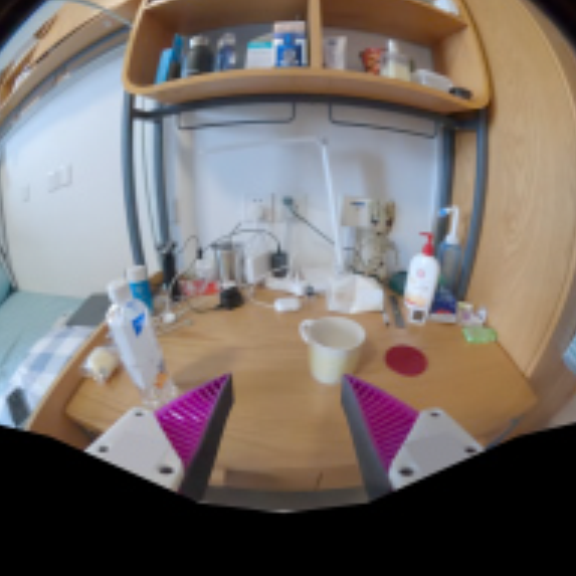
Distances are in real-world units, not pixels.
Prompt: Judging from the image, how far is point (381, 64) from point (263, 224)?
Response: Roughly 54.6 centimeters.

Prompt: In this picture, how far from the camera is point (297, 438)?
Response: Depth: 31.6 centimeters.

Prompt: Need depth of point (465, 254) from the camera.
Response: Roughly 55.7 centimeters.

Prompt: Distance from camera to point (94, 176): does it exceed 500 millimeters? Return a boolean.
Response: true

